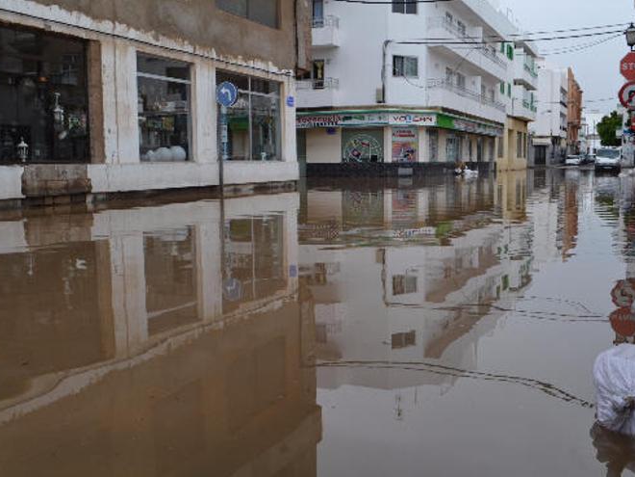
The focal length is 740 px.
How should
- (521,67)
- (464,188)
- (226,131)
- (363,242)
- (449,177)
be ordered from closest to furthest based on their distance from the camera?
(363,242) < (226,131) < (464,188) < (449,177) < (521,67)

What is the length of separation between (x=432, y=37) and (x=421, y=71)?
1.97m

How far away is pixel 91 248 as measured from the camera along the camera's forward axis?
928cm

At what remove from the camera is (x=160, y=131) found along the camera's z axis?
1947cm

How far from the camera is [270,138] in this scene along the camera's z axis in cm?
2485

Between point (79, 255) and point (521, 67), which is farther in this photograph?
point (521, 67)

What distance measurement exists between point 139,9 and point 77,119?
3169mm

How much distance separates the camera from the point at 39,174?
15.2m

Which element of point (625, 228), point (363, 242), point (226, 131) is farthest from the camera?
point (226, 131)

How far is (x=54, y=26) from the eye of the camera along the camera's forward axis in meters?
15.5

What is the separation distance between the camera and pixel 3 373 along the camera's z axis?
4291 millimetres

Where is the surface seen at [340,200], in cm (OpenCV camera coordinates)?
(61, -101, 2001)

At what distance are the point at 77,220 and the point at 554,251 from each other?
7969 mm

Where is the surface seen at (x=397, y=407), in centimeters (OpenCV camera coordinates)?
(41, 86, 380)

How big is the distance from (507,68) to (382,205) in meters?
45.7

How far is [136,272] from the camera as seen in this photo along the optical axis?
756 centimetres

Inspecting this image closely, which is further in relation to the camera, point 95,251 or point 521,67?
point 521,67

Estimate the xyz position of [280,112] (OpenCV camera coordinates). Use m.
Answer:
(-1.24, -4.25, 25.05)

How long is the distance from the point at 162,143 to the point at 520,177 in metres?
28.2

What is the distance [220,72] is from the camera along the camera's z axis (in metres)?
21.8

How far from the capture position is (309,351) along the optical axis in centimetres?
483

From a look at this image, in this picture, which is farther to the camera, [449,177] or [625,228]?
[449,177]

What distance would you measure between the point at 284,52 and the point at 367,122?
647 inches
